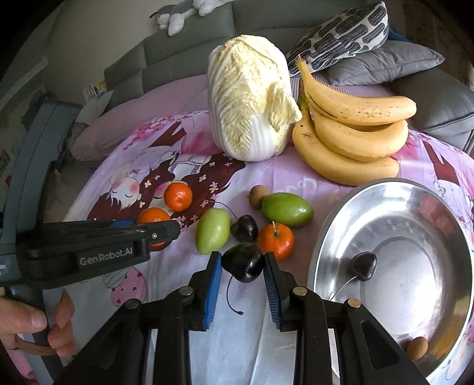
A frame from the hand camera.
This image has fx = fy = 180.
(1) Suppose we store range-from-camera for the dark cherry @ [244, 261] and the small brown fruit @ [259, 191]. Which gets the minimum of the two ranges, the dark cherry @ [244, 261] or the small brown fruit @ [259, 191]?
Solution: the dark cherry
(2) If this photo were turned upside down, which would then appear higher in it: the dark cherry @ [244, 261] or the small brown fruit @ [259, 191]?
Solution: the dark cherry
